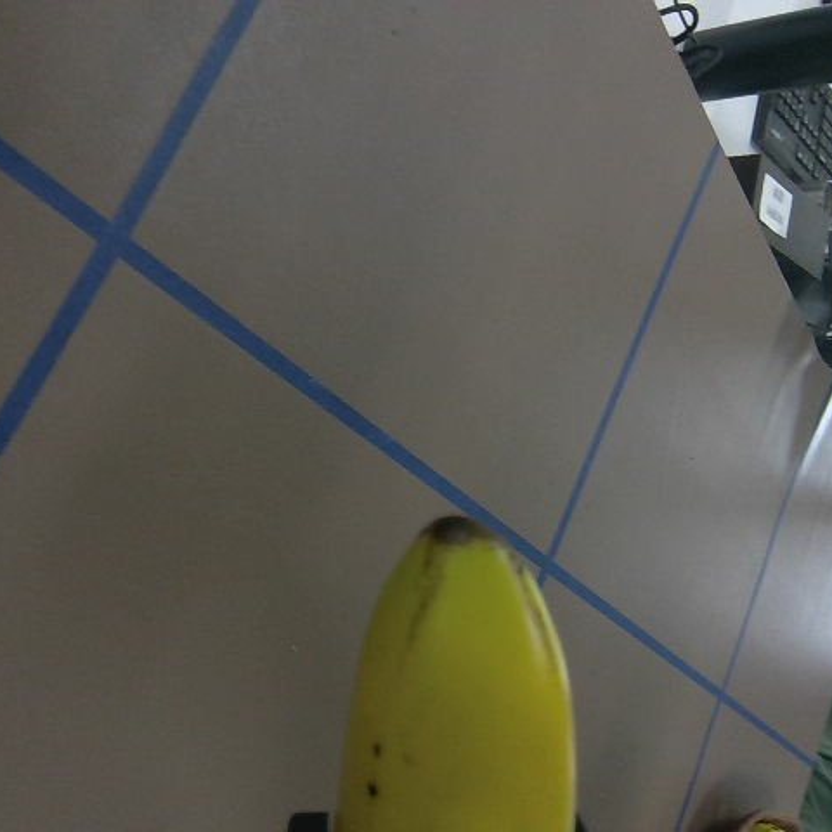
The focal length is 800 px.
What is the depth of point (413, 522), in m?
0.493
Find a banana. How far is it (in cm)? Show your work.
Pixel: (460, 728)
Edges: (357, 674), (565, 674)
Size in pixels = 565 - 357 = 208 px
True size: about 3.1 cm
Depth = focal length * true size / size in pixels = 800 * 3.1 / 208 = 11.9 cm
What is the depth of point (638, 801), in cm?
76.0
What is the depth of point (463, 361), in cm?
50.5
